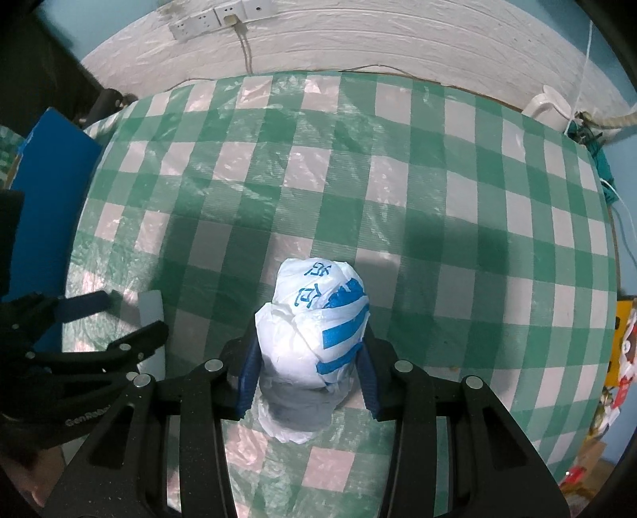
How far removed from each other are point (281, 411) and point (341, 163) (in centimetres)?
15.9

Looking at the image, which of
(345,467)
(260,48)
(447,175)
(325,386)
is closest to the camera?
(325,386)

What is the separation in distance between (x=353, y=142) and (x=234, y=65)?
758mm

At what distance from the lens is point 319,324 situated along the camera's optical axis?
0.274ft

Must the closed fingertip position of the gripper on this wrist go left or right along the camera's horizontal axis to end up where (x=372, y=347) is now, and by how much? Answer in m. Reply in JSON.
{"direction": "right", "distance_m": 0.024}

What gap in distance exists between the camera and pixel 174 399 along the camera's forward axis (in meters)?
0.061

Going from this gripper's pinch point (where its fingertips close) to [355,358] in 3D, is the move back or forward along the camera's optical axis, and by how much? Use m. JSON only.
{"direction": "back", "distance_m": 0.034}

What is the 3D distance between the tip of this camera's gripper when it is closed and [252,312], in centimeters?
4.7

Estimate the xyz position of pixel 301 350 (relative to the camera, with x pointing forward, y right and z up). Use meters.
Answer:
(0.083, -0.002, -0.033)

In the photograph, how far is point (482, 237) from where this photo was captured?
0.481 ft

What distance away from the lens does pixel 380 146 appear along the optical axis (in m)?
0.164

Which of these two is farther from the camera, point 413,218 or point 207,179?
point 207,179

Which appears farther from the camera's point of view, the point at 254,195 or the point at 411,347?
the point at 254,195

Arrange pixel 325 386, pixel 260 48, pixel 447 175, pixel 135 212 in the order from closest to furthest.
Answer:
pixel 325 386 < pixel 447 175 < pixel 135 212 < pixel 260 48

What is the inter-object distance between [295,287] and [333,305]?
1.7 centimetres

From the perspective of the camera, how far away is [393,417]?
0.062 m

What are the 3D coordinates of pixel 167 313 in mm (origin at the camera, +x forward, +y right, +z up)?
(162, -107, -42)

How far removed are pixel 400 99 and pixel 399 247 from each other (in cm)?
12.2

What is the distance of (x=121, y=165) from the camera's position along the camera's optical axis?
0.185m

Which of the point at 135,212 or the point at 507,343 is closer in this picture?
the point at 507,343

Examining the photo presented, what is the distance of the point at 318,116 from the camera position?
0.559 ft

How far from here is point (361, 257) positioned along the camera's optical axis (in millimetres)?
158

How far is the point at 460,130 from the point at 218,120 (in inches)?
8.15

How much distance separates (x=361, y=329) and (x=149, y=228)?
0.603ft

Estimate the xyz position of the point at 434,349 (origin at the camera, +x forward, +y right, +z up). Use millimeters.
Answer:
(138, 83, -60)

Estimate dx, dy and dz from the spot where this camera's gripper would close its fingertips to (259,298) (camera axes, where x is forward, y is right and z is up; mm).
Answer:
(30, -33, 10)

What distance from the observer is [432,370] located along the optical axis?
0.135 meters
